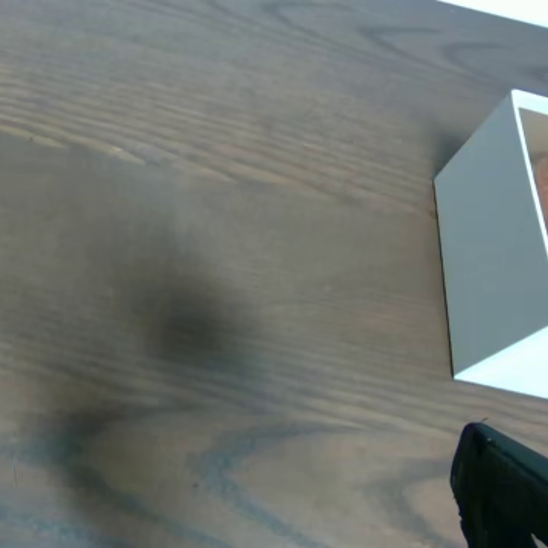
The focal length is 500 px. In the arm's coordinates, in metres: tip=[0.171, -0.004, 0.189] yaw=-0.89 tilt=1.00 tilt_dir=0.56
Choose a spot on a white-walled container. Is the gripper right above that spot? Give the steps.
White-walled container: at (533, 350)
Where the gripper would land: (139, 523)
Gap right in the picture ≈ 0.219 m
Gap up in the picture ≈ 0.091 m
Picture right, in the arm's axes = (cos(yaw), sin(yaw)) = (cos(-0.89), sin(-0.89)) = (0.629, -0.777)
Picture up, in the arm's axes = (-sin(yaw), cos(yaw)) = (0.777, 0.629)
Move = gap right × picture right + gap up × picture up = 0.219 × (0.629, -0.777) + 0.091 × (0.777, 0.629) = (0.208, -0.113) m
Goal = tip + move = (0.171, -0.004) + (0.208, -0.113) = (0.379, -0.117) m
Distance to move = √(0.208² + (-0.113)²) = 0.237 m
Lined up (within 0.02 m)? 0.237 ≥ 0.02, so no
